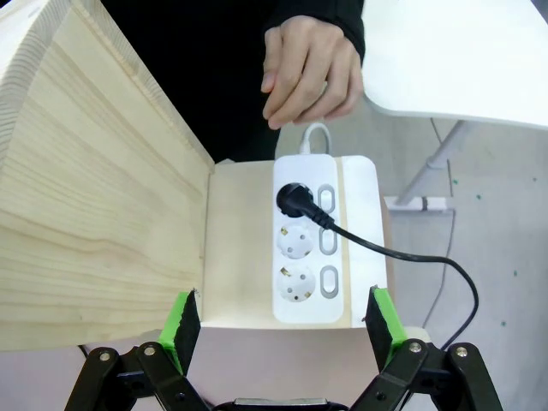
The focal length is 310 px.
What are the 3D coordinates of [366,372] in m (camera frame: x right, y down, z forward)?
(0.115, 0.201, 0.339)

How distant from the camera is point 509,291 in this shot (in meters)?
1.12

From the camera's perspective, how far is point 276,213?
12.48 inches

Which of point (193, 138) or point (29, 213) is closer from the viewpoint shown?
point (29, 213)

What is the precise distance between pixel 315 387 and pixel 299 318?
0.13 meters

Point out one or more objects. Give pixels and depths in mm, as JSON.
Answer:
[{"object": "white three-socket power strip", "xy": [320, 245], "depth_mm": 301}]

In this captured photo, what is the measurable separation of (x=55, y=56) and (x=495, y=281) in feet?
5.18

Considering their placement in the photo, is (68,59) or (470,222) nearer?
(68,59)

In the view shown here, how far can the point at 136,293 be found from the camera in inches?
8.02

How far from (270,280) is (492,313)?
1.32m

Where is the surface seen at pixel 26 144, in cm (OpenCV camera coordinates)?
(-11.5, -3.1, 10.8)

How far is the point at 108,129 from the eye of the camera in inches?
6.94

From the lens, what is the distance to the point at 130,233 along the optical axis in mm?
202

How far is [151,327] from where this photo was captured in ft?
0.72

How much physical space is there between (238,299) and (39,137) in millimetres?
267

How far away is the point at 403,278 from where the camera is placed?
1215 millimetres

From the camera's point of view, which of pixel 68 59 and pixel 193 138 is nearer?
pixel 68 59

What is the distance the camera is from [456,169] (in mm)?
1310
